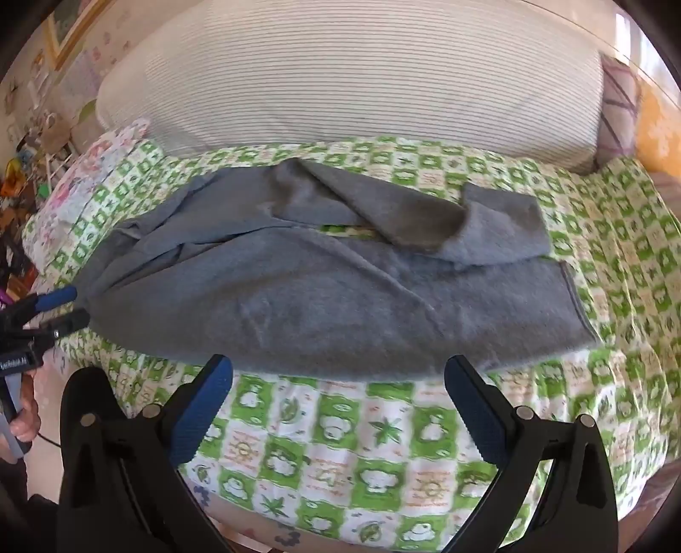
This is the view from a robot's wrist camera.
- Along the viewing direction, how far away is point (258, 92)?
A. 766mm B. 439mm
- B
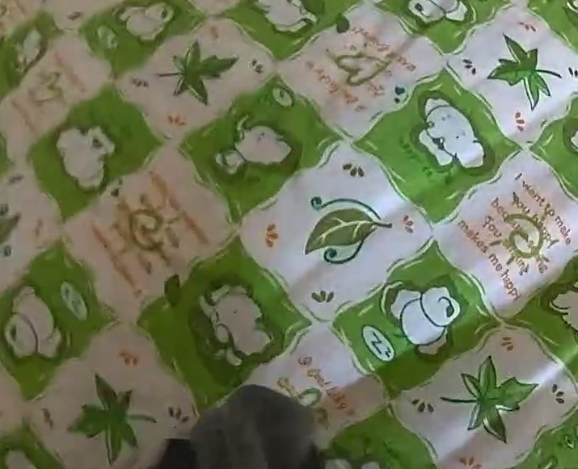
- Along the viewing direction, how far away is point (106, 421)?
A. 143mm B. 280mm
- A
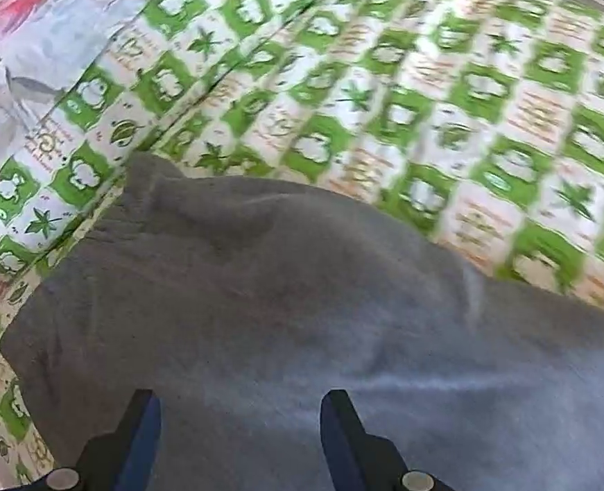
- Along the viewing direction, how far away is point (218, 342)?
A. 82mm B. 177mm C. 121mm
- B
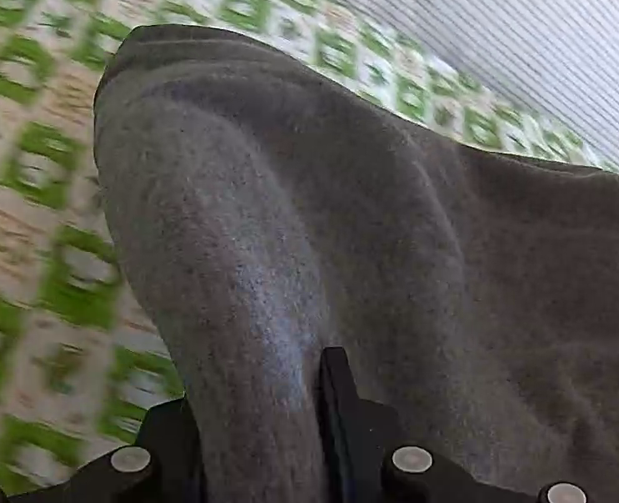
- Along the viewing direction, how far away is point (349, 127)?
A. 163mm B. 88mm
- A
